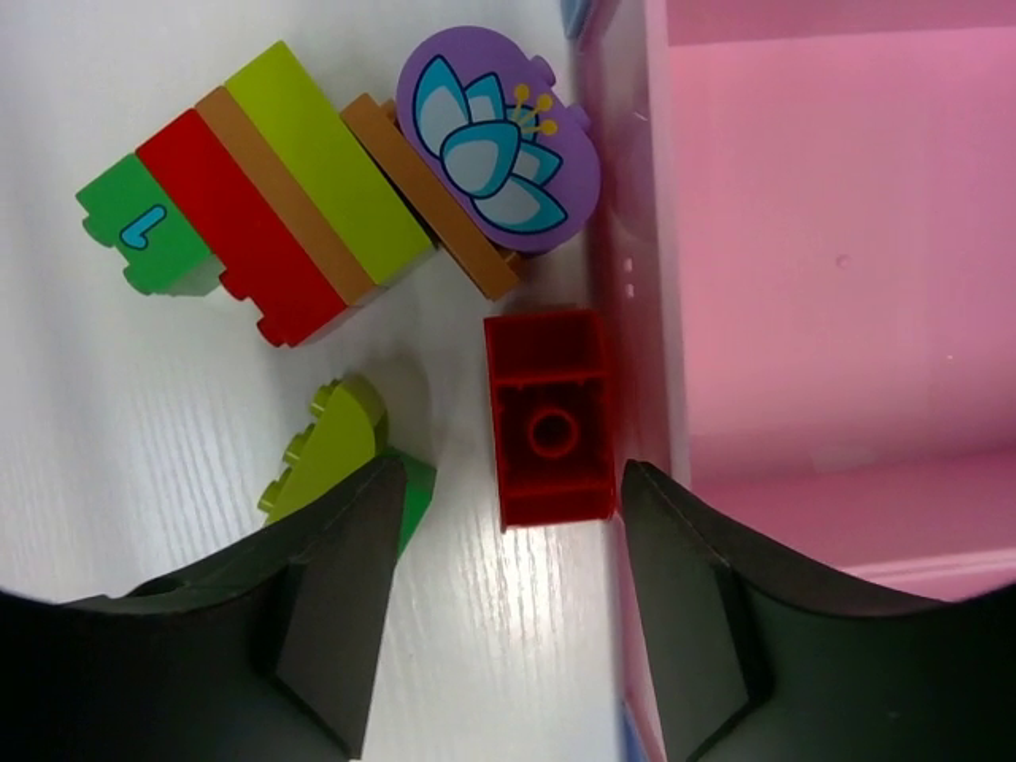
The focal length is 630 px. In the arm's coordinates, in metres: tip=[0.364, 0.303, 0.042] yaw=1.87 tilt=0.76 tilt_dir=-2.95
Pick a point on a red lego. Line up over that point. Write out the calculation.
Red lego: pixel (548, 373)
Where the gripper would land: (501, 461)
Error right in the image ~ 0.012 m
Error up in the image ~ 0.023 m
Image right, in the arm's axes = (cos(yaw), sin(yaw)) = (cos(1.87), sin(1.87)) = (-0.295, 0.956)
Image up, in the arm's axes = (-sin(yaw), cos(yaw)) = (-0.956, -0.295)
Move = error right * image right + error up * image up = 0.012 * (-0.295, 0.956) + 0.023 * (-0.956, -0.295) = (-0.026, 0.005) m
Goal = tip + move = (0.364, 0.303) + (-0.026, 0.005) = (0.338, 0.308) m
Length of the move = sqrt((-0.026)**2 + 0.005**2) = 0.026 m
Lined up to begin with (within 0.02 m)? 0.026 >= 0.02, so no
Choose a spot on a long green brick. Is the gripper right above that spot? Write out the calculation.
Long green brick: pixel (273, 88)
Where the gripper would land: (501, 461)
Error right in the image ~ -0.057 m
Error up in the image ~ 0.097 m
Image right, in the arm's axes = (cos(yaw), sin(yaw)) = (cos(1.87), sin(1.87)) = (-0.295, 0.956)
Image up, in the arm's axes = (-sin(yaw), cos(yaw)) = (-0.956, -0.295)
Move = error right * image right + error up * image up = -0.057 * (-0.295, 0.956) + 0.097 * (-0.956, -0.295) = (-0.076, -0.083) m
Goal = tip + move = (0.364, 0.303) + (-0.076, -0.083) = (0.288, 0.220) m
Length of the move = sqrt((-0.076)**2 + (-0.083)**2) = 0.113 m
Lined up (within 0.02 m)? 0.113 >= 0.02, so no
